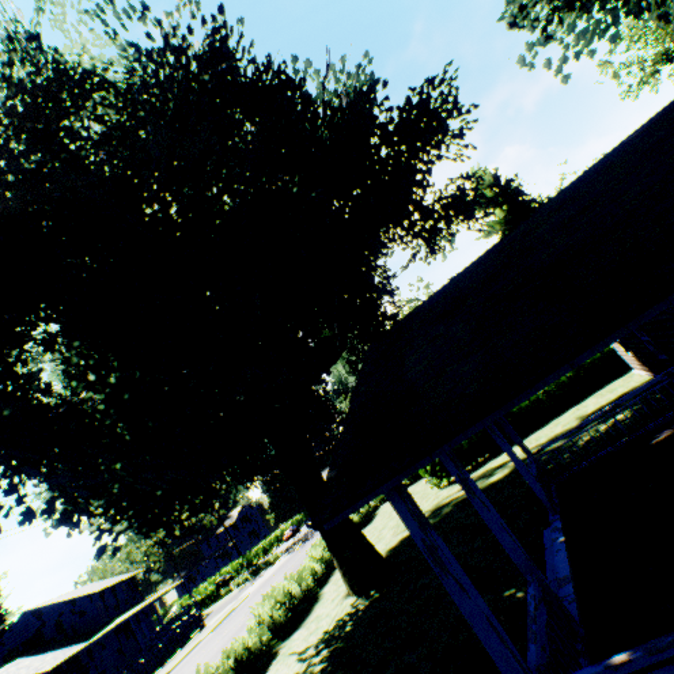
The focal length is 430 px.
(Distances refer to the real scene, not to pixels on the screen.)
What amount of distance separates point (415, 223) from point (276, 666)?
1924 centimetres

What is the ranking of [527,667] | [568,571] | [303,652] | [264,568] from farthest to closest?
[264,568] > [303,652] > [568,571] > [527,667]

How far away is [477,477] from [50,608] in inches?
1695

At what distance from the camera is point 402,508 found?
15.3 ft

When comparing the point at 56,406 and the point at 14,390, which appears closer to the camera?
the point at 56,406

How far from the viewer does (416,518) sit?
4597mm

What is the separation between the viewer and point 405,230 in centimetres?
2051

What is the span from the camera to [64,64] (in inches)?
486

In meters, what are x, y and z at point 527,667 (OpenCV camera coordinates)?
(1.86, 3.22, 4.30)

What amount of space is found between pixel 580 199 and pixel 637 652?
240 inches

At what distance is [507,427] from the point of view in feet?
44.5

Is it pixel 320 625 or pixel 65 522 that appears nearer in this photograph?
pixel 65 522

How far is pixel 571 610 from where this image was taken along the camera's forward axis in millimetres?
6910

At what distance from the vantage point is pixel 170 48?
13.5m

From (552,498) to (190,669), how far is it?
22902 mm

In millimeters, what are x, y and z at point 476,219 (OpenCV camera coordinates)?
(6404, -5409, 20132)

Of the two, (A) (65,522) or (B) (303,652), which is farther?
(B) (303,652)

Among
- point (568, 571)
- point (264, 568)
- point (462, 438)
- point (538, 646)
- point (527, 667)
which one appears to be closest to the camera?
point (462, 438)

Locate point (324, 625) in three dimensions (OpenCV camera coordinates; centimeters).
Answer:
(-46, 1016, 1536)

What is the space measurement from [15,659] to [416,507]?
2109 inches

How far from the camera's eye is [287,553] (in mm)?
50439

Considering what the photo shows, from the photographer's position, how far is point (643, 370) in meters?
18.8

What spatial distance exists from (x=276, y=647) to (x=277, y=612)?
154cm
